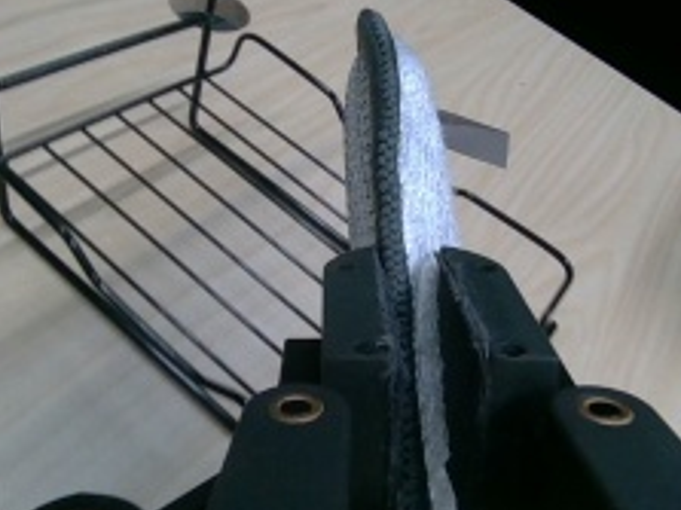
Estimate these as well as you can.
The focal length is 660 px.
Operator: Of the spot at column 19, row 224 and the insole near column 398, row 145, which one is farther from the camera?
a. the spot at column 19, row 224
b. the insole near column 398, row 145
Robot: a. the spot at column 19, row 224
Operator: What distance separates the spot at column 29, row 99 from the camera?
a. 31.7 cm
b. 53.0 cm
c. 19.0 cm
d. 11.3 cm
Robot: a. 31.7 cm
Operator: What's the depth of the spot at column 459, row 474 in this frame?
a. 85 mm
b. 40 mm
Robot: a. 85 mm
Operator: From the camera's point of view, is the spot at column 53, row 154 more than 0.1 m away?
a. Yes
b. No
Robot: a. Yes
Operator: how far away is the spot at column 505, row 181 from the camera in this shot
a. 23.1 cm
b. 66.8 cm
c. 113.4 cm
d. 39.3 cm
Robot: d. 39.3 cm
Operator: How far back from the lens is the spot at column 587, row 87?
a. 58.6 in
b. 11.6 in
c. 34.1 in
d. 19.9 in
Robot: d. 19.9 in
